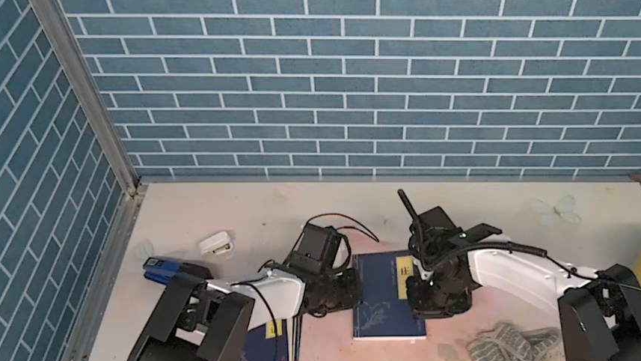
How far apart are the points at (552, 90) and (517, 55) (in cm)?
11.9
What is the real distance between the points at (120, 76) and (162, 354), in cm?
72.0
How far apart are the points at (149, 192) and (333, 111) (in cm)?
45.1
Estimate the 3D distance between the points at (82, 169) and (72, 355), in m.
0.356
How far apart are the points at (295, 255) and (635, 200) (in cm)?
80.9
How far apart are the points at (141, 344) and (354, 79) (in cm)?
69.7
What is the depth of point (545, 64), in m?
1.042
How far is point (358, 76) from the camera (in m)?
1.075
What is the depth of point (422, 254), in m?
0.857
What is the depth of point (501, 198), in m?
1.220
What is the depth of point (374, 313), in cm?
100.6
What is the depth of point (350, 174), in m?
1.269
